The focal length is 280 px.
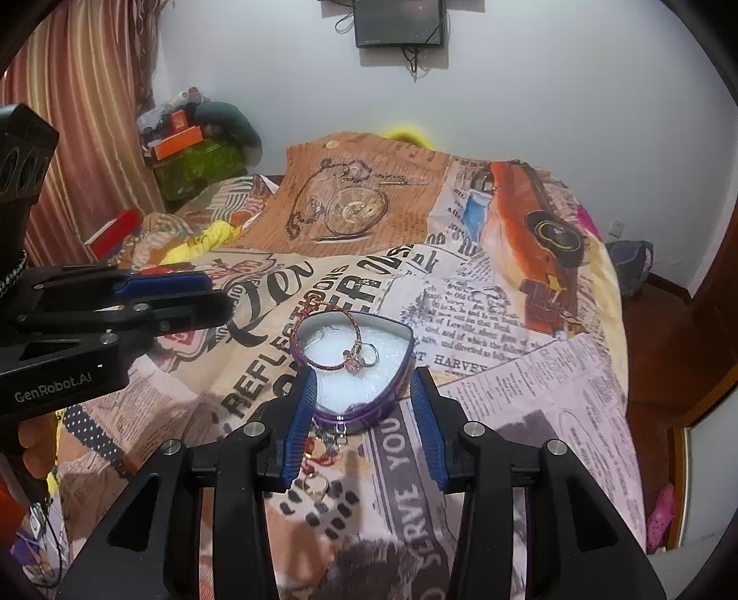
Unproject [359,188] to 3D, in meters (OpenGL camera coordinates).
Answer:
(-0.002, 0.247, -0.571)

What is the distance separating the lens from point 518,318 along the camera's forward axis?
0.258 m

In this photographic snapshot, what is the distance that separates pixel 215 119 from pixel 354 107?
0.769 m

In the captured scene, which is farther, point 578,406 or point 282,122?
point 282,122

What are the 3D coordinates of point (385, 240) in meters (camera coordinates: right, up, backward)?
(0.044, 0.110, -0.476)

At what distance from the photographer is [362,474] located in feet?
0.561

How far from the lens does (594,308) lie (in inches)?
15.02

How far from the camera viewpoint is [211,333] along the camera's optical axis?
0.295 meters

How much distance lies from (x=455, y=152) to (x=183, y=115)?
1.421 meters

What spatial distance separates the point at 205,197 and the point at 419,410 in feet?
4.097

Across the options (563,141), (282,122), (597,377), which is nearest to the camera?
(597,377)

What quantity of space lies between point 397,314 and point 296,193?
0.453 metres

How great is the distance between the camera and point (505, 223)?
0.514 m

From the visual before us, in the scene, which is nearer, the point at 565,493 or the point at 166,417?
the point at 565,493

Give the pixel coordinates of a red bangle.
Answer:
(322, 341)

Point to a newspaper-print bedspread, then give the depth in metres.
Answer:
(507,369), 0.223 metres

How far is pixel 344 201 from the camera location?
565mm

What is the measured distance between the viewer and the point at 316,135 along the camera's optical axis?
4.458ft

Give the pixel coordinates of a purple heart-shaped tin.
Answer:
(369,410)

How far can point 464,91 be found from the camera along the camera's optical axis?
3.117ft
